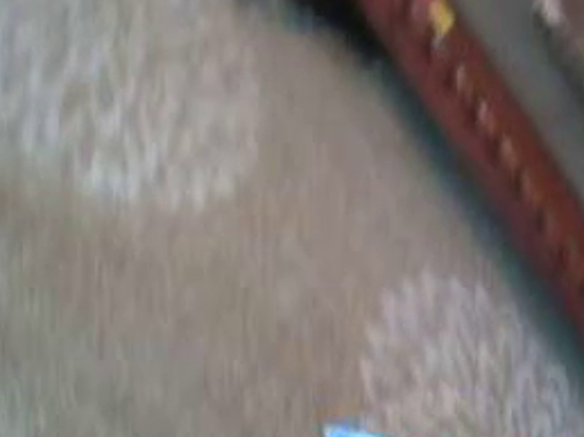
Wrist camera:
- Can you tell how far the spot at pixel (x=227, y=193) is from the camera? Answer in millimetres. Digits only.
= 710
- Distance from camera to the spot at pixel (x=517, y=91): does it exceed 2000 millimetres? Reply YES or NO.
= NO
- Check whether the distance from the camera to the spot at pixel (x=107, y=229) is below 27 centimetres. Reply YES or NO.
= NO
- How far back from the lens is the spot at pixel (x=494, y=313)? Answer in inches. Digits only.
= 35.0
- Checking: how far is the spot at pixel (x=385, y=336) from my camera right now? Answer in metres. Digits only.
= 0.751
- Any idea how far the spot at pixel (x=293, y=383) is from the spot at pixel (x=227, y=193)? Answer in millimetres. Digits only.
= 151
